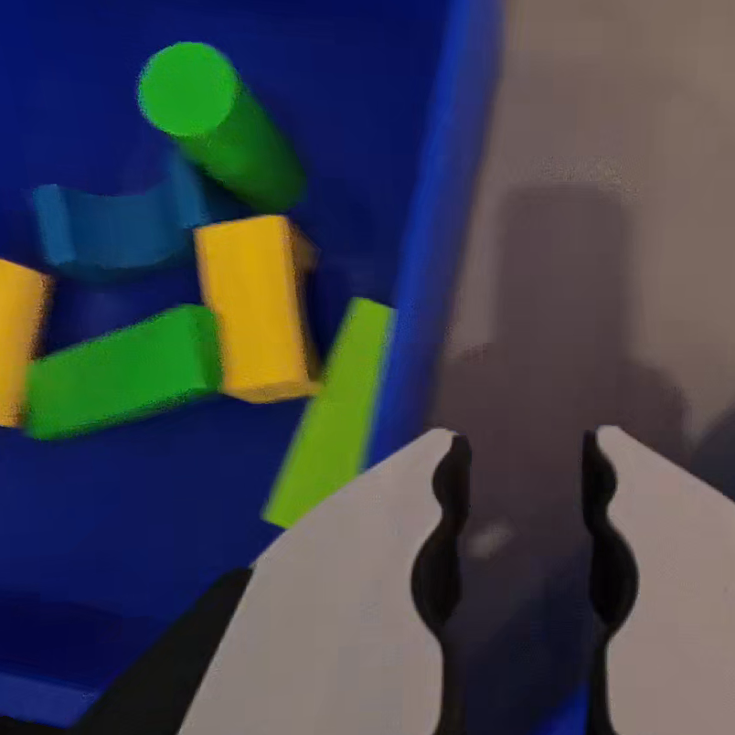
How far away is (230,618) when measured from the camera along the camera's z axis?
0.09 metres

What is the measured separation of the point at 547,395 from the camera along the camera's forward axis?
0.28 m

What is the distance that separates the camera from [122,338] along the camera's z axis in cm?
29.3

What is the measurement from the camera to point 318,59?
33.0 cm

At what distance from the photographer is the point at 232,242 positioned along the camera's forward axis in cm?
29.0

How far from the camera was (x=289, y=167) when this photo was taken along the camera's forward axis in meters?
0.31

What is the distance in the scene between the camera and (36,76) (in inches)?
14.04
